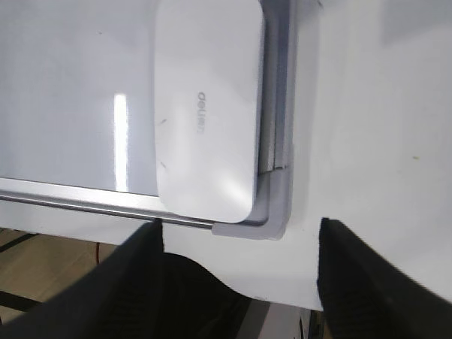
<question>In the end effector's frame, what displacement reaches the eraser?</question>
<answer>Left: 1.6 centimetres, up: 1.5 centimetres and forward: 10.1 centimetres</answer>
